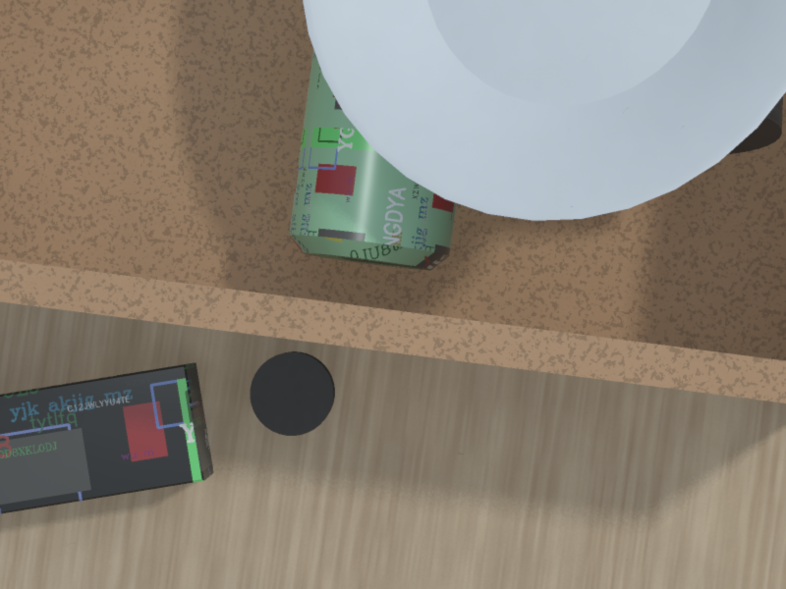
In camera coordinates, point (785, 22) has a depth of 52.5 cm.
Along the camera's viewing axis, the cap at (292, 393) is 64.4 cm out.
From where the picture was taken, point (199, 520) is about 66.1 cm away.
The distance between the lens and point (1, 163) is 66.1 cm.
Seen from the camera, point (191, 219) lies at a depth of 66.1 cm.
